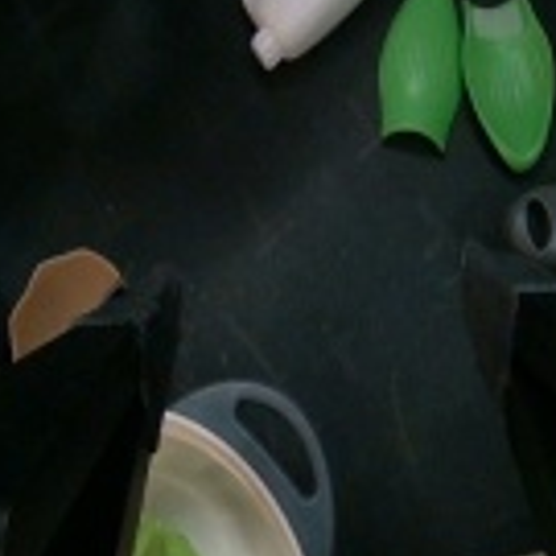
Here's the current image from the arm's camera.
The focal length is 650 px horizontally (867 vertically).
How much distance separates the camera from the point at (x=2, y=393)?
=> Looks like 0.094 m.
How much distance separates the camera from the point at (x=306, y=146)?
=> Looks like 0.250 m.
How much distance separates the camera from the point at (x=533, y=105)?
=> Looks like 0.236 m.
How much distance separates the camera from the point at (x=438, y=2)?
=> Looks like 0.248 m.
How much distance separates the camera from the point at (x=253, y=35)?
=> Looks like 0.263 m.
